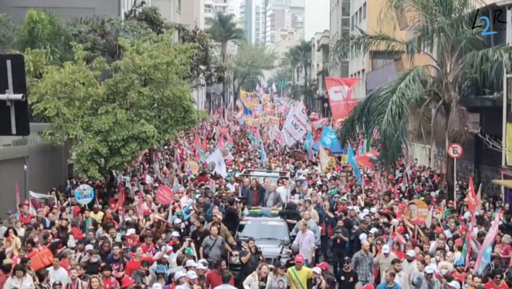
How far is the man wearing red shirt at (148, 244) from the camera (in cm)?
1407.0
